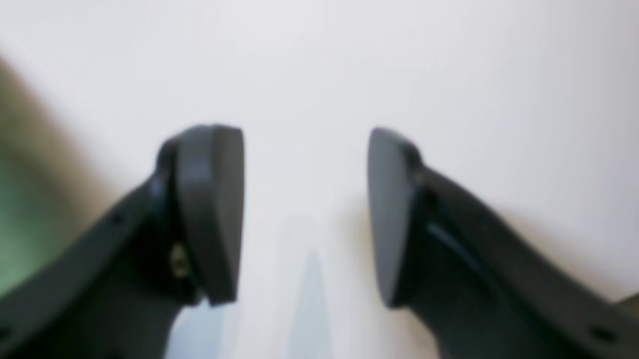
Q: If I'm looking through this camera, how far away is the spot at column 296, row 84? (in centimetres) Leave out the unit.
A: 16.2
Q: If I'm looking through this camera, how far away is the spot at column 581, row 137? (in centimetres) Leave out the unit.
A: 19.3
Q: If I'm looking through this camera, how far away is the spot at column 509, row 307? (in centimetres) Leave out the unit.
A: 6.2
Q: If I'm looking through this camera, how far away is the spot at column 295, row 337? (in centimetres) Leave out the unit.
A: 15.9
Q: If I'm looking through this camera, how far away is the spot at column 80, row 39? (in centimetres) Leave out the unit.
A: 14.3
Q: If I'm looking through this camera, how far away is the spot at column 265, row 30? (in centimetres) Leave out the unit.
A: 15.9
